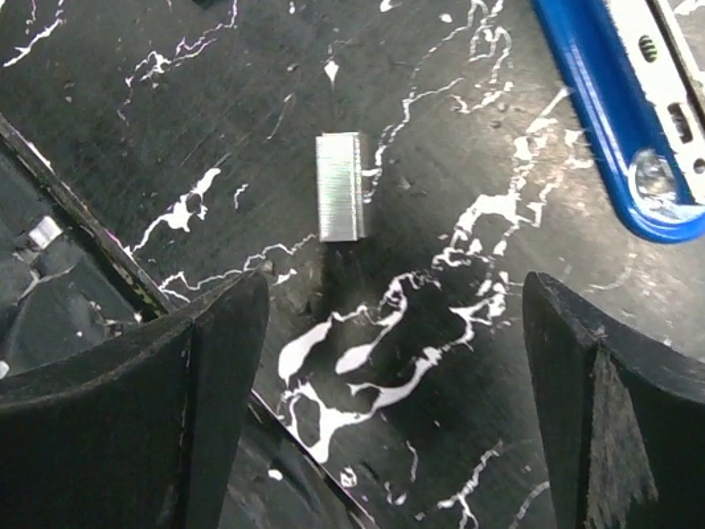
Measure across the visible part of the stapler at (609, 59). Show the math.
Physical size ≈ 3.7 cm
Opposite edges: (565, 78), (678, 31)
Size in the image = √((678 - 565)² + (78 - 31)²) = 122 px
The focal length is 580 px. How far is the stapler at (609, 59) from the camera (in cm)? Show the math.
Depth = focal length · physical size / size in the image = 580 · 3.7 / 122 = 17.6 cm
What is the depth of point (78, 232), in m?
0.208
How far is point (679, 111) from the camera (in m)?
0.166
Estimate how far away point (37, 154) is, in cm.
20.2
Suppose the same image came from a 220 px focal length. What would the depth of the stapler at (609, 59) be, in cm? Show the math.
Depth = focal length · physical size / size in the image = 220 · 3.7 / 122 = 6.7 cm
